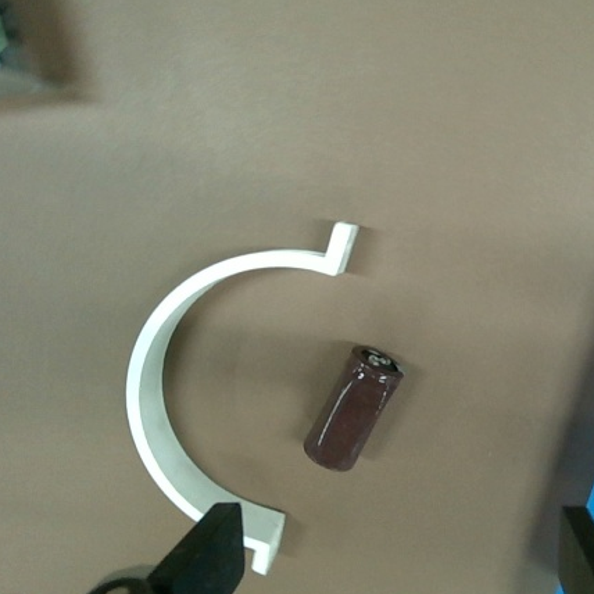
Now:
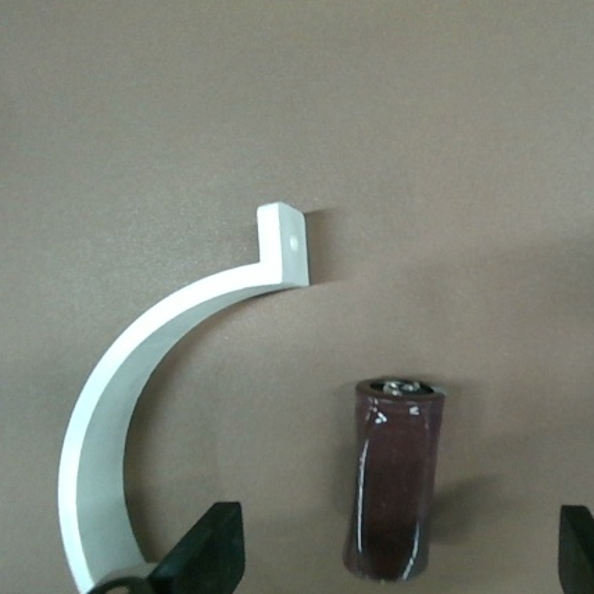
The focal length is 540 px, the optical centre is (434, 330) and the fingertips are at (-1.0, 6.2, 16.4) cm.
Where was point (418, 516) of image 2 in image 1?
[360, 439]
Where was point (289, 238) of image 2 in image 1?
[347, 246]
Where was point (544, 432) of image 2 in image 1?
[451, 414]
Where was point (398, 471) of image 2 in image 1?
[360, 409]
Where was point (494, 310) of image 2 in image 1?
[452, 333]
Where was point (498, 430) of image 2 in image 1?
[425, 403]
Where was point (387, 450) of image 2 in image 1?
[359, 396]
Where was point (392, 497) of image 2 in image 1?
[350, 423]
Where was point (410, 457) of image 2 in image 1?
[370, 403]
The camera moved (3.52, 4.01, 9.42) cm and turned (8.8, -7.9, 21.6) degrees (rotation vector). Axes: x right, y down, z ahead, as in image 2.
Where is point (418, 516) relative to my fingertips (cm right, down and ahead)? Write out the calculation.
In image 1: (360, 439)
Lens distortion: small
With the camera's turn undone = (360, 439) rotated by (-8.8, 7.9, -21.6) degrees = (495, 533)
Parallax in x = 495 - 418 = 77 px
Pixels from centre = 495 - 434 = 61 px
Depth = (focal length * move right - pixels from centre * move ahead) / parallax = (540 * 3.52 - 61 * 9.42) / 77 = (1900.8 - 574.62) / 77 = 1326.18 / 77 = 17.2 cm
Right of the camera = (x - centre x) * depth / focal length = (418 - 434) * 17.2 / 540 = -0.5 cm
Down from the camera = (y - centre y) * depth / focal length = (516 - 330) * 17.2 / 540 = 5.9 cm
Offset = (right, down, depth) - fingertips = (-0.5, 5.9, 17.2) - (-1.0, 6.2, 16.4) = (0.5, -0.3, 0.8) cm
Is that point where the fingertips would close? maybe
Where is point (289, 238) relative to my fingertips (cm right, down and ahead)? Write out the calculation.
In image 1: (347, 246)
Lens distortion: small
With the camera's turn undone = (347, 246) rotated by (-8.8, 7.9, -21.6) degrees = (412, 352)
Parallax in x = 412 - 289 = 123 px
Pixels from centre = 412 - 434 = -22 px
Depth = (focal length * move right - pixels from centre * move ahead) / parallax = (540 * 3.52 - (-22) * 9.42) / 123 = (1900.8 - (-207.24)) / 123 = 2108.04 / 123 = 17.1 cm
Right of the camera = (x - centre x) * depth / focal length = (289 - 434) * 17.1 / 540 = -4.6 cm
Down from the camera = (y - centre y) * depth / focal length = (238 - 330) * 17.1 / 540 = -2.9 cm
Offset = (right, down, depth) - fingertips = (-4.6, -2.9, 17.1) - (-1.0, 6.2, 16.4) = (-3.6, -9.1, 0.7) cm
Is that point where the fingertips would close? no
